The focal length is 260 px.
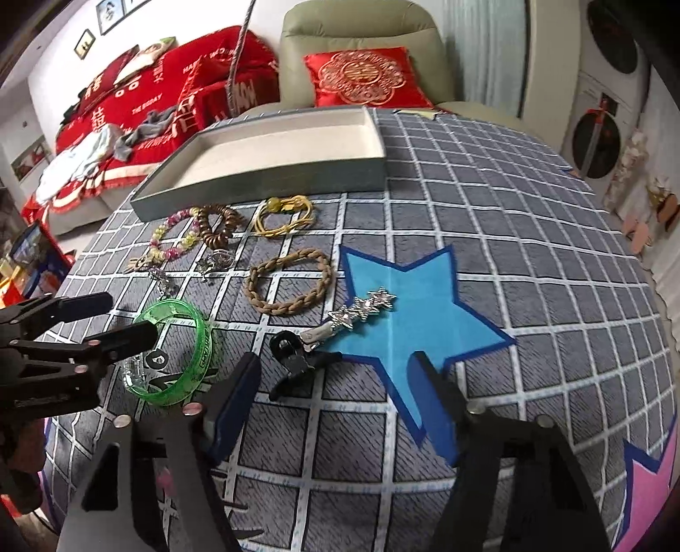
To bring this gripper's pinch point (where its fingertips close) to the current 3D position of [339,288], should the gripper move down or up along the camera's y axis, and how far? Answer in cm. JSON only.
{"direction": "up", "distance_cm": 3.8}

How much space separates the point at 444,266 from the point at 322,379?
0.113 m

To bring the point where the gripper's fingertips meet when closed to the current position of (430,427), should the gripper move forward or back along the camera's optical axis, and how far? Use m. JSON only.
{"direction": "back", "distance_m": 0.049}

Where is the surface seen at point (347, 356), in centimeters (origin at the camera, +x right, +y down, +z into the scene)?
(0.8, 3.7, 14.1)

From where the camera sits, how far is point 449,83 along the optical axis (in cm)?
80.1

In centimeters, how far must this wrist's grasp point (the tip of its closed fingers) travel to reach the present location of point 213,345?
8.1

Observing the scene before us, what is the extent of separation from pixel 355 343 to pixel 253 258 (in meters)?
0.103

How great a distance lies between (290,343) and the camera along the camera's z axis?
5.18 inches

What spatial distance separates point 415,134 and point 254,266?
0.316m

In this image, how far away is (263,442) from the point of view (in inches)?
4.55

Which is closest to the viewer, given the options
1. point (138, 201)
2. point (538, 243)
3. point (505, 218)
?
point (538, 243)

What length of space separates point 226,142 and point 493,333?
0.455 meters

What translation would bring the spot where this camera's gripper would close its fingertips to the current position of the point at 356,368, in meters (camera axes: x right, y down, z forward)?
(0.012, 0.006, 0.008)

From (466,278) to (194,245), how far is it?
0.740ft

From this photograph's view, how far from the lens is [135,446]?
52 mm

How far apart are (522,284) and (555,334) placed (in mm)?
46

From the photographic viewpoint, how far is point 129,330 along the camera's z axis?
0.117 m

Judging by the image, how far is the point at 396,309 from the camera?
0.513 ft

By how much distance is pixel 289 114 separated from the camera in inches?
13.32

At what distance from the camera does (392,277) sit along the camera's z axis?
6.73 inches

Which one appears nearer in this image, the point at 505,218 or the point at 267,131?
the point at 505,218

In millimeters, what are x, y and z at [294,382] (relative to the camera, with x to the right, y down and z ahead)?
(-20, 48, 130)

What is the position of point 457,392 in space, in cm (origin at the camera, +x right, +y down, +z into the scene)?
(4.4, 3.6, 7.9)

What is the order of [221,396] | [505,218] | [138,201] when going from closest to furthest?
[221,396], [505,218], [138,201]

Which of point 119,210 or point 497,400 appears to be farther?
point 119,210

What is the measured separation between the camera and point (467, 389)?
0.122 m
